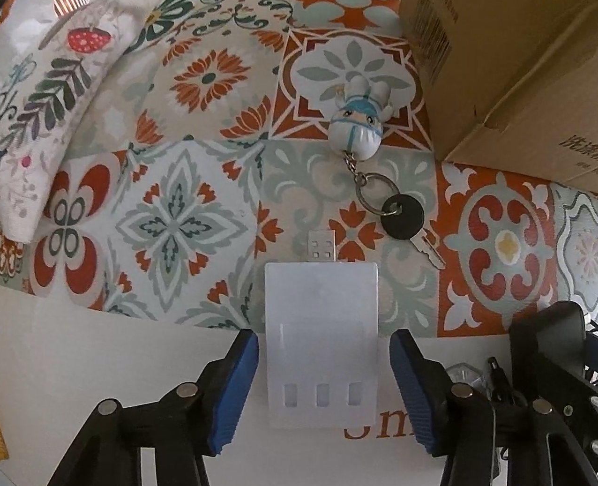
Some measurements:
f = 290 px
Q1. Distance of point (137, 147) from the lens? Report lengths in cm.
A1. 15.4cm

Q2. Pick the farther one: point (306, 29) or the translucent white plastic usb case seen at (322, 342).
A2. Point (306, 29)

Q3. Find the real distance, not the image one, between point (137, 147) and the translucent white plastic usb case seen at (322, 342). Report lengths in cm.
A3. 15.6cm

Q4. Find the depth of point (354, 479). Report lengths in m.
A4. 0.116m

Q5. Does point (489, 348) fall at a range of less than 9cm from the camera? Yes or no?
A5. No

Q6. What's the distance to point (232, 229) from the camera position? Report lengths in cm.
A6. 14.2cm

